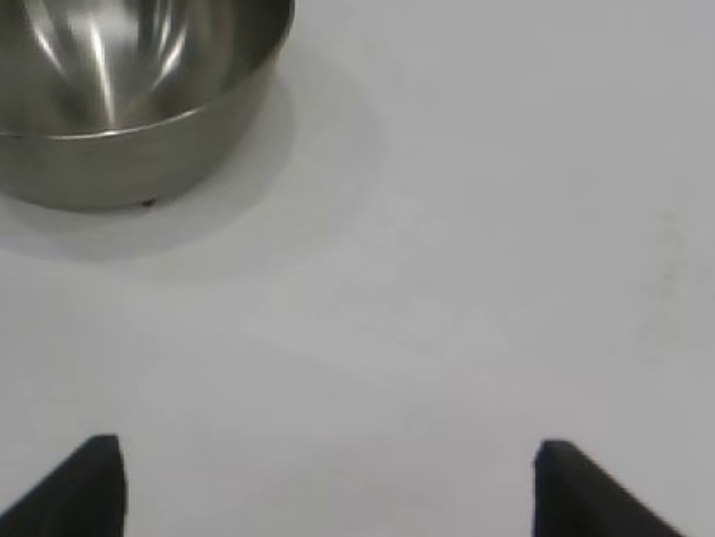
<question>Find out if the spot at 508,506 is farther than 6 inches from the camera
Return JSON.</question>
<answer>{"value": true}</answer>
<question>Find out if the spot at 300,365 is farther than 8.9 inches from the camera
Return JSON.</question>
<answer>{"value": true}</answer>
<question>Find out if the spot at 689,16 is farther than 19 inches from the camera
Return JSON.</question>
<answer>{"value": true}</answer>
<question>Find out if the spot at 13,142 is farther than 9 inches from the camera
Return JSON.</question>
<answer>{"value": true}</answer>
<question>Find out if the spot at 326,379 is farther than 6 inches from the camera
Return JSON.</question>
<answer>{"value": true}</answer>
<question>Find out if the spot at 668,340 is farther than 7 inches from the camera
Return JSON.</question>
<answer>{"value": true}</answer>
